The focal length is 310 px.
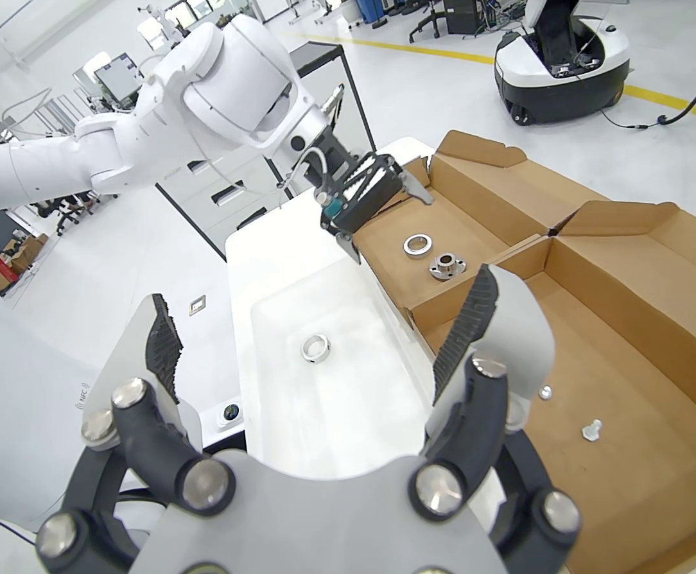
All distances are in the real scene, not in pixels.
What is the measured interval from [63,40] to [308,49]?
5881 millimetres

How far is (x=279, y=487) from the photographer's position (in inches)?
2.27

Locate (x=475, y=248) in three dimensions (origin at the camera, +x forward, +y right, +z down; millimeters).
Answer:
(525, 207, -63)

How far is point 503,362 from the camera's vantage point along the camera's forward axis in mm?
81

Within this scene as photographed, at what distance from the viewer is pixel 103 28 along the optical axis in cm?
409.8

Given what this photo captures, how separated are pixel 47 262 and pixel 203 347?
3.233 meters

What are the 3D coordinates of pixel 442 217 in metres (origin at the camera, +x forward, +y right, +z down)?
(0.596, 0.173, -0.131)

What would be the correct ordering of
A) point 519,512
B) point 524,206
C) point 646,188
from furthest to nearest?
point 646,188, point 524,206, point 519,512

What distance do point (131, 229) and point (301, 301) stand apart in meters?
3.244

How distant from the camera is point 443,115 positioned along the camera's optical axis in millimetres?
2148

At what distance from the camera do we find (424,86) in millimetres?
2547

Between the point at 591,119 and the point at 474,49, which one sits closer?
the point at 591,119

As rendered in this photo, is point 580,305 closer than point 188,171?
Yes

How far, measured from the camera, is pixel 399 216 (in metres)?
0.643

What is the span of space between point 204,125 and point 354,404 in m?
0.390

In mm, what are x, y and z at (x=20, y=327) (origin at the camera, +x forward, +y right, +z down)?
(365, -429, 54)

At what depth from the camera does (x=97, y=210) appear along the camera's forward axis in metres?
3.858

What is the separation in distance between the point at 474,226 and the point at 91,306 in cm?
278.4

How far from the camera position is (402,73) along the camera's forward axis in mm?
2889

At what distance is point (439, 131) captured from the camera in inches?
80.23

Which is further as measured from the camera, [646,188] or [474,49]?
[474,49]

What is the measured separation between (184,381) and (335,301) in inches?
49.97

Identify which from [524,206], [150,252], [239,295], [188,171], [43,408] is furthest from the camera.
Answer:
[150,252]
